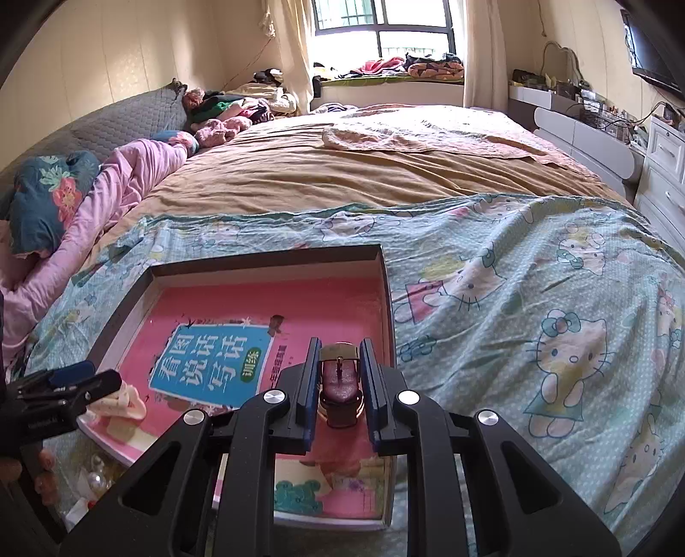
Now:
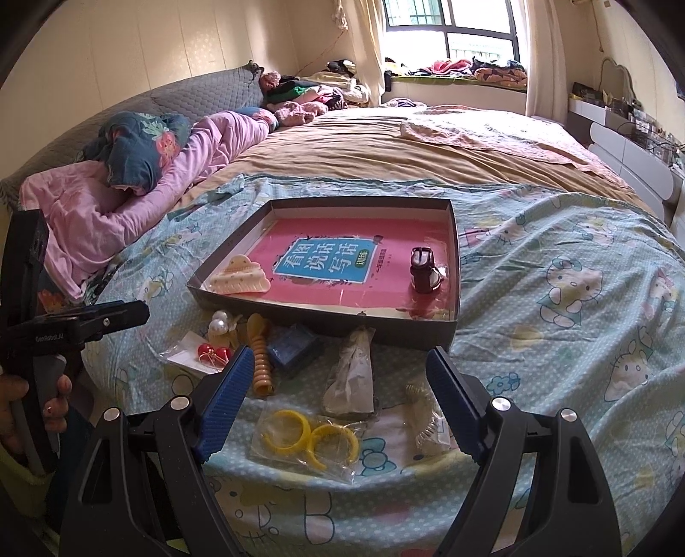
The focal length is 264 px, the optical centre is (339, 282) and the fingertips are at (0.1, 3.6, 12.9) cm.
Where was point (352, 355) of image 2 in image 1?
out of view
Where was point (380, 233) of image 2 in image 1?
[281, 309]
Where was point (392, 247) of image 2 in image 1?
[296, 338]
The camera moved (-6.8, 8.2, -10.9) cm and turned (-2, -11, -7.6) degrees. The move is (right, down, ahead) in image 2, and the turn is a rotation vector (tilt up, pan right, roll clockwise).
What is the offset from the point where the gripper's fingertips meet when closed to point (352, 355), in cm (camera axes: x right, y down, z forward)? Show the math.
Same point in image 1: out of view, so can't triangulate
Depth by eye ≈ 19.8 cm
Right of the camera ≈ 1.0 cm
Down from the camera ≈ 5.7 cm
From the fingertips = (right, down, depth) - fingertips = (1.0, 5.7, 19.8) - (0.1, 3.6, 12.9) = (0.9, 2.1, 6.9) cm
Between the fingers? no
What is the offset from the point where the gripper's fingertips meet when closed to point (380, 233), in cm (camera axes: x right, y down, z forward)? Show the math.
Same point in image 1: (281, 309)
Lens distortion: small
With the camera's turn undone = (281, 309) rotated by (2, 11, 7.6) degrees = (330, 295)
Parallax in y = 295 - 233 = 62 px
Pixels from centre = 295 - 282 = 13 px
Depth = (focal length · move down - pixels from centre · move ahead) / parallax = (264 · 8.2 - 13 · (-10.9)) / 62 = (2164.8 - (-141.7)) / 62 = 2306.5 / 62 = 37.2 cm
Right of the camera ≈ 5.9 cm
Down from the camera ≈ -7.0 cm
From the fingertips = (right, down, depth) - fingertips = (5.9, -7.0, 37.2) - (0.1, 3.6, 12.9) = (5.8, -10.6, 24.3) cm
Between the fingers? no
